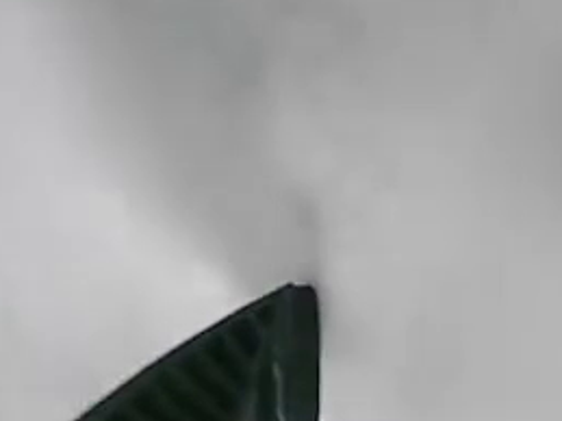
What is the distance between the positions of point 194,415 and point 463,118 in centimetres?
5.1

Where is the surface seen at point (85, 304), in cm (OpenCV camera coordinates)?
(-2.8, 1.4, 14.9)

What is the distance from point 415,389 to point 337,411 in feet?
0.041

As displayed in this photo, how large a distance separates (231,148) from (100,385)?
45 millimetres

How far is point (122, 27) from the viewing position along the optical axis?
129 millimetres

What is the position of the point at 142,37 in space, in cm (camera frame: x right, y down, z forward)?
(-1.8, -2.3, 12.9)

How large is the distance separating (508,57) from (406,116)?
0.016 meters

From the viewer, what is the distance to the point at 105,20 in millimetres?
129

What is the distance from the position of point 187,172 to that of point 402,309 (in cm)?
3.6

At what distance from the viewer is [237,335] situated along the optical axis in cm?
12.1

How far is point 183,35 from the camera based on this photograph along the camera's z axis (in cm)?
12.8

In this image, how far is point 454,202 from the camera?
0.132 m

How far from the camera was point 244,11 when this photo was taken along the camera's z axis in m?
0.126

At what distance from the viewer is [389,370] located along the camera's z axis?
145 millimetres

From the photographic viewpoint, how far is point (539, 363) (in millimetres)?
141

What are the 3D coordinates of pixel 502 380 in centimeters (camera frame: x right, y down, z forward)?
(3.3, 2.5, 14.3)

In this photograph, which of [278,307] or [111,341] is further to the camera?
[111,341]

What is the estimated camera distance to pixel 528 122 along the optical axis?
0.126 m
